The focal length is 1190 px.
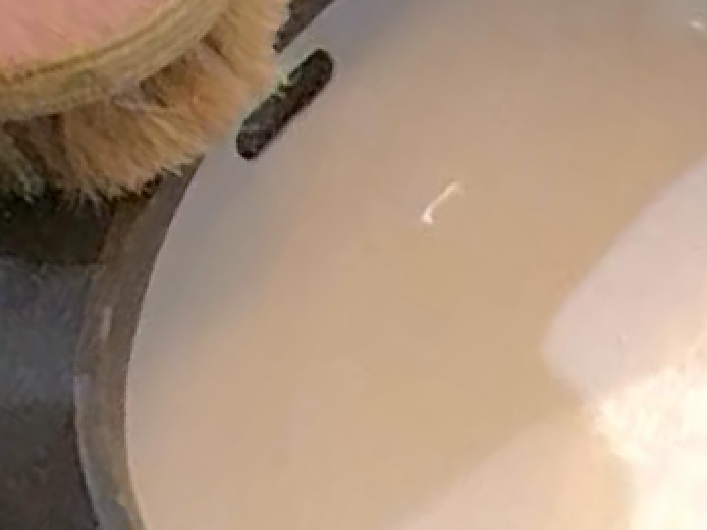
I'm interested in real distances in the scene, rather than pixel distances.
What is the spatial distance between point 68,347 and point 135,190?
58 millimetres

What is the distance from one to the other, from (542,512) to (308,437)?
4.05 inches

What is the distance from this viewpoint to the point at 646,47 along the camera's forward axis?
55.4cm

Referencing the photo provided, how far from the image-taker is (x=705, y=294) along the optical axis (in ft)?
1.819

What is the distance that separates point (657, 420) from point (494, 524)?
0.310 ft

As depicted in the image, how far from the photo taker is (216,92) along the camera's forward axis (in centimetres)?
39.4

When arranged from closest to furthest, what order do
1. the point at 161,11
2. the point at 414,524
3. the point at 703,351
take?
1. the point at 161,11
2. the point at 414,524
3. the point at 703,351

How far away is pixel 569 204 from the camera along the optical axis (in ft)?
1.847

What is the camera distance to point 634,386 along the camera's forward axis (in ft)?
1.754

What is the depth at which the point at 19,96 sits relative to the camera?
35.6 centimetres

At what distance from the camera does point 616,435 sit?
1.705ft

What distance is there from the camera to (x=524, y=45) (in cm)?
54.7

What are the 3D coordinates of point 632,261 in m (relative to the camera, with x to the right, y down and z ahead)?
(0.134, -0.001, 0.559)

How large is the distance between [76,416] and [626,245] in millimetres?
304

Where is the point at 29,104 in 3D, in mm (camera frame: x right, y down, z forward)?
(-92, -46, 360)

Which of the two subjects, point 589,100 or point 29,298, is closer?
point 29,298

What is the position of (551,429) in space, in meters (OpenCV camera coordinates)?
(0.087, 0.072, 0.516)

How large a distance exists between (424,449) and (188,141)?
0.604 ft

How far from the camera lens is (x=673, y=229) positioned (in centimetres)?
56.5

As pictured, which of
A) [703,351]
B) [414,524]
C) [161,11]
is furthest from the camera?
[703,351]

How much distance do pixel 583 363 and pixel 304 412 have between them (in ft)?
0.418

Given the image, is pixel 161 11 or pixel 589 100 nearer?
pixel 161 11
